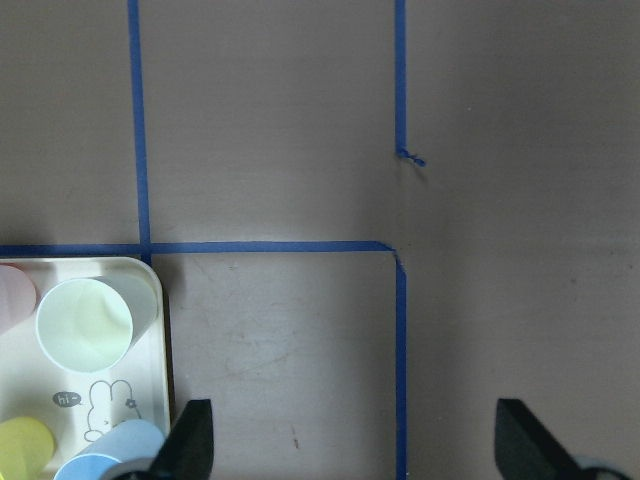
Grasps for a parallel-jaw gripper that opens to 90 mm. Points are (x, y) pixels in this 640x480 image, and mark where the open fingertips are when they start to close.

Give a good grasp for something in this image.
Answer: [[71, 271], [125, 365]]

